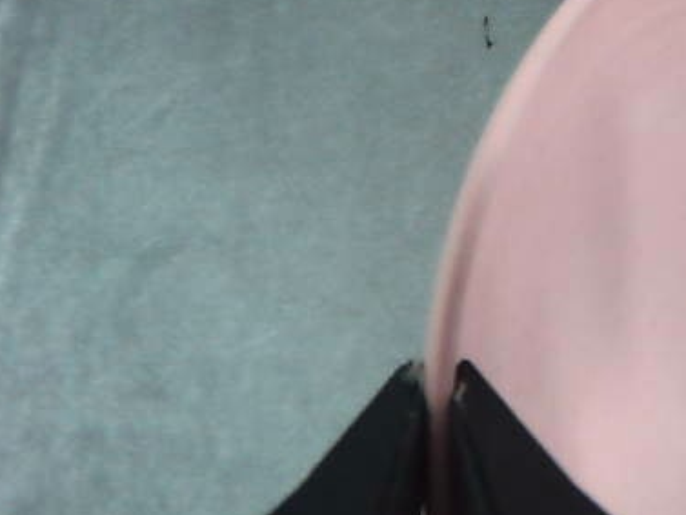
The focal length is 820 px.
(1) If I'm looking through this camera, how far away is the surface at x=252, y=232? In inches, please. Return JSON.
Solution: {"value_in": 17.8}
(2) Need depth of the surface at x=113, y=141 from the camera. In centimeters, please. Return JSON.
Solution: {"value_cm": 50.1}
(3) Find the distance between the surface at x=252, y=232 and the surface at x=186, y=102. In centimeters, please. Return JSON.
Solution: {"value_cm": 8.7}
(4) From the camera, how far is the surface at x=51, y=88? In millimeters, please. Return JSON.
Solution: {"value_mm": 526}
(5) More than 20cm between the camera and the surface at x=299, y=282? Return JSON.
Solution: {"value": true}
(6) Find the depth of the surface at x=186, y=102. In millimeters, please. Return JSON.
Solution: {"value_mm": 476}
